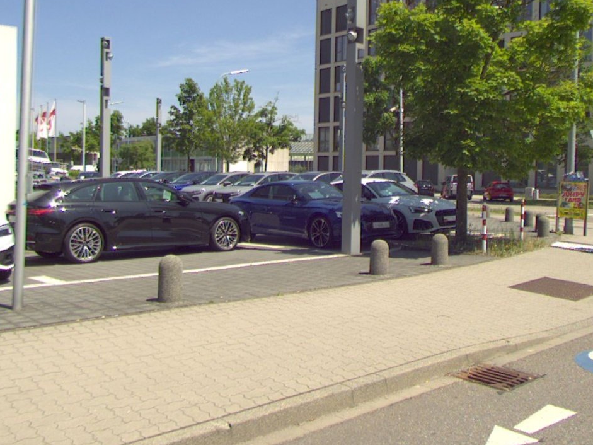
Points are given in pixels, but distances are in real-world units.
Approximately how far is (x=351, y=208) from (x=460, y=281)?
11.6 ft

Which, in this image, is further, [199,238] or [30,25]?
[199,238]

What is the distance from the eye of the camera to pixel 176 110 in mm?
50085

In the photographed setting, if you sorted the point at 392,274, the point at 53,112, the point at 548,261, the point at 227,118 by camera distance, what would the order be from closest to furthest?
the point at 392,274 < the point at 548,261 < the point at 227,118 < the point at 53,112

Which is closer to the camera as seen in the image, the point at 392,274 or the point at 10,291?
the point at 10,291

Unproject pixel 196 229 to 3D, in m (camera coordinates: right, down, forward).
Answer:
(-1.93, 0.12, 11.95)

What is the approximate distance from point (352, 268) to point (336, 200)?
12.1ft

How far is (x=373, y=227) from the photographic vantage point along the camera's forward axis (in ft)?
42.0

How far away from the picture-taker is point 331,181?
14.7m

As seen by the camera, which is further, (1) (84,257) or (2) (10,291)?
(1) (84,257)

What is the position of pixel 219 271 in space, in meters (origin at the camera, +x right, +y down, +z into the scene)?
(-1.12, 0.67, 9.09)

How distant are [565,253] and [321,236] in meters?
4.56

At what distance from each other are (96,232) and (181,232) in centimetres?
167

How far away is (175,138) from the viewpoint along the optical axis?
52.2 meters

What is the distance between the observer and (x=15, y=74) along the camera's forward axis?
12.5 m

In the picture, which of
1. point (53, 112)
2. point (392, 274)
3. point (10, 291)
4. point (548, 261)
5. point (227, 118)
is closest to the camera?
point (10, 291)

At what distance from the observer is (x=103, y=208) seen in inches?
421

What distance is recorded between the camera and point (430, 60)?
38.7 ft

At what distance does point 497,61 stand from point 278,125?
2951 centimetres

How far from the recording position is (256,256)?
11056mm

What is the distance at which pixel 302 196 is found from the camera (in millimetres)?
13345

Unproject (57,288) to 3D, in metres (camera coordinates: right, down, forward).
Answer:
(-2.87, 0.75, 7.47)

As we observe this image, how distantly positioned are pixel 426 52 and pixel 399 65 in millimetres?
511
